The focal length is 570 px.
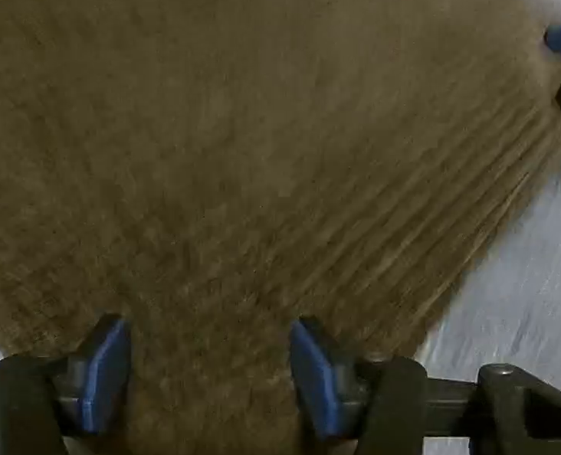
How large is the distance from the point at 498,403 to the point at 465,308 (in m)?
0.155

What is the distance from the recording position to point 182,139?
0.629 ft

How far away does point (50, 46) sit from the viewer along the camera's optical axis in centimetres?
18.7

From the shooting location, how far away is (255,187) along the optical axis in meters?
0.192

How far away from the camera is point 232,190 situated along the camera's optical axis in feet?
0.621

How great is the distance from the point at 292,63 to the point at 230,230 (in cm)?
7.9

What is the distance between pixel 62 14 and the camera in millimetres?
194

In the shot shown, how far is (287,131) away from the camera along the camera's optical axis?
206 mm

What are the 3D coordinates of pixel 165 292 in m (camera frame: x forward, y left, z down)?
(0.169, 0.034, 0.020)

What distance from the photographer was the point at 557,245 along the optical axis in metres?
0.258

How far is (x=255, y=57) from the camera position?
0.710ft

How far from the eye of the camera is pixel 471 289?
236 mm

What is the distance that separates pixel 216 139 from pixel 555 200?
18.2 cm

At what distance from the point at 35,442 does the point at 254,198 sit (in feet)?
0.429

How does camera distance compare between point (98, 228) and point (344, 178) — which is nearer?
point (98, 228)

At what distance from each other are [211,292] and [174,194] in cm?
3.5

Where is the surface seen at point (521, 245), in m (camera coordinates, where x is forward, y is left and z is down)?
(0.253, -0.115, 0.010)

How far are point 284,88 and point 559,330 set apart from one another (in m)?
0.162

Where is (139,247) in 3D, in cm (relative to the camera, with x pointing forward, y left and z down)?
(17.1, 4.3, 0.6)
